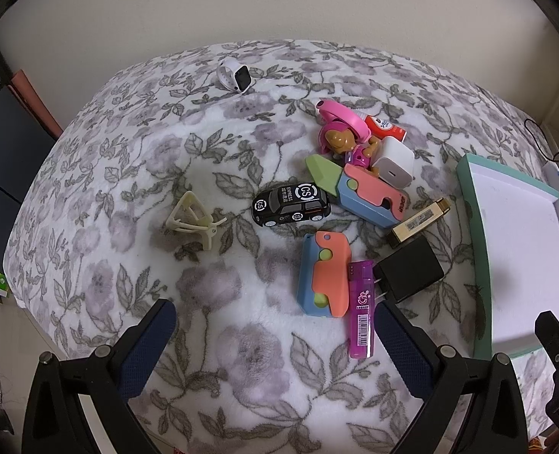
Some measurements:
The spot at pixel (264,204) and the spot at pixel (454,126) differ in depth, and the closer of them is the spot at pixel (264,204).
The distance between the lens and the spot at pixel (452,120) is 26.8 cm.
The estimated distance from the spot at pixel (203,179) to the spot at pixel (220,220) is 6.0 cm.
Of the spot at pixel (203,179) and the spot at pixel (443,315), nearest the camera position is the spot at pixel (443,315).
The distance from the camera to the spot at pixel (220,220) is 23.1 cm.
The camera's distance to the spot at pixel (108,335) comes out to 18.8 cm.
